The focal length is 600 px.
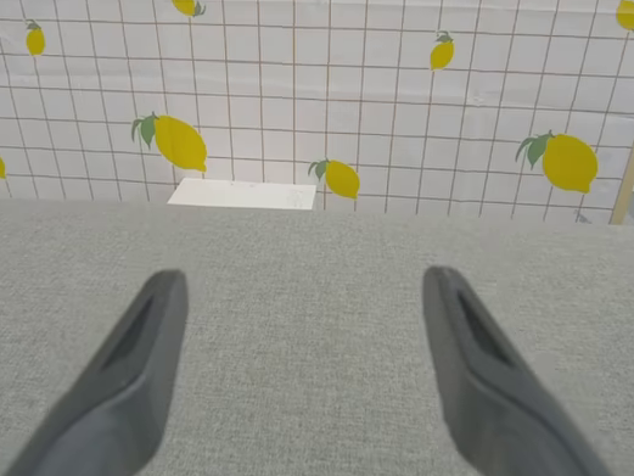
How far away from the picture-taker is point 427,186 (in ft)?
3.096

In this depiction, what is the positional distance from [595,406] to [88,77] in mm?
852

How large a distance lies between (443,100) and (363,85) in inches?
4.66

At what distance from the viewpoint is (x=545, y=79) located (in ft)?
2.783

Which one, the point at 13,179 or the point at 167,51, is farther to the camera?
the point at 13,179

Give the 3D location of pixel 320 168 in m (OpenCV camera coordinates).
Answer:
(0.004, -0.112, 0.942)

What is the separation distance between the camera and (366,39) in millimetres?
837

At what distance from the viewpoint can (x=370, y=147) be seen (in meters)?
0.919

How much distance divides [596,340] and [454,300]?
0.228 m

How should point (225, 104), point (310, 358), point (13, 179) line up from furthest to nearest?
point (13, 179) > point (225, 104) > point (310, 358)

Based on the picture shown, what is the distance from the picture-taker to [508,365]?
0.087 m

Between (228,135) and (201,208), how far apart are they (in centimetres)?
52.3

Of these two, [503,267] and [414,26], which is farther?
[414,26]

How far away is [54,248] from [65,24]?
615 mm

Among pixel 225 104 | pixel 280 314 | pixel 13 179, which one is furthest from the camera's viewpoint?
pixel 13 179

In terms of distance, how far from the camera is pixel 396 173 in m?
0.937

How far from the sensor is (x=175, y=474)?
222 mm

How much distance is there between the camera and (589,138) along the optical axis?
88.7cm

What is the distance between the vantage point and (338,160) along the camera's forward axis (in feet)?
3.061

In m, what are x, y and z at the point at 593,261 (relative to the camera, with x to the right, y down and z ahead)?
(0.167, 0.014, 0.370)

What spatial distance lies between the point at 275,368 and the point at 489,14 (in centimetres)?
69.5

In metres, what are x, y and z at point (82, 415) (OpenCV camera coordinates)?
(-0.030, 0.023, 0.074)

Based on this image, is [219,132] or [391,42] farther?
[219,132]
